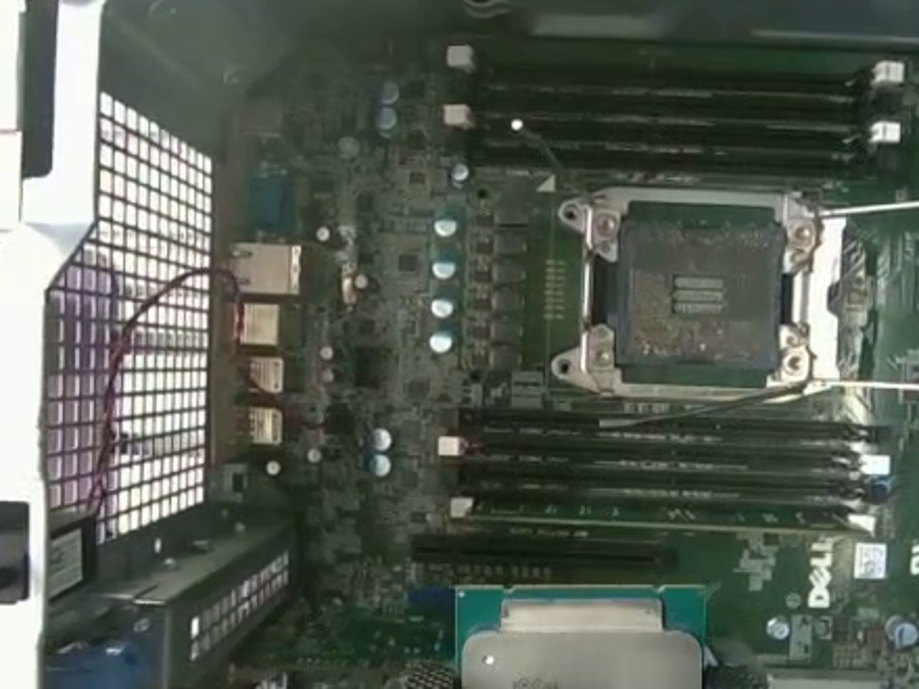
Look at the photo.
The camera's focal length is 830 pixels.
the CPU socket at pixel (692, 297) width (inches): 3
depth at the CPU socket at pixel (692, 297) (inches): 12
